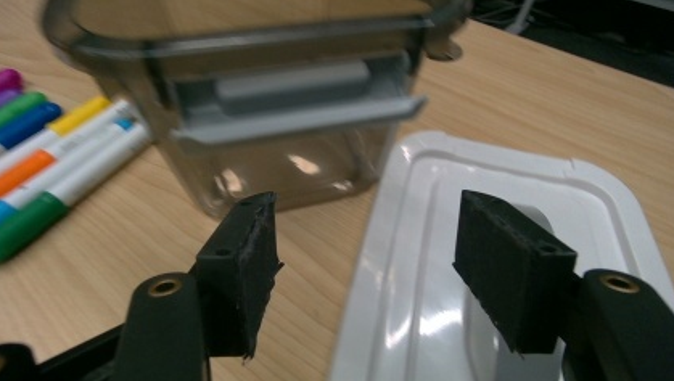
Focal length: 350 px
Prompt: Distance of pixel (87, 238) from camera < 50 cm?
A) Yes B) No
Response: A

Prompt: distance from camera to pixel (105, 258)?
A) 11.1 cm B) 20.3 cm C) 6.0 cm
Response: B

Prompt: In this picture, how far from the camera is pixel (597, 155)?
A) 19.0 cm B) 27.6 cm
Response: B

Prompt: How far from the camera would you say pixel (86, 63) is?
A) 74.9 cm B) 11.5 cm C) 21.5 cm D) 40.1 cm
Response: B

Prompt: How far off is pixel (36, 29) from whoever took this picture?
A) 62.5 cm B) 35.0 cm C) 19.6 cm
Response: B

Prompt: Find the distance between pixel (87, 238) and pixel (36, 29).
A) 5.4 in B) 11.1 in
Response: B

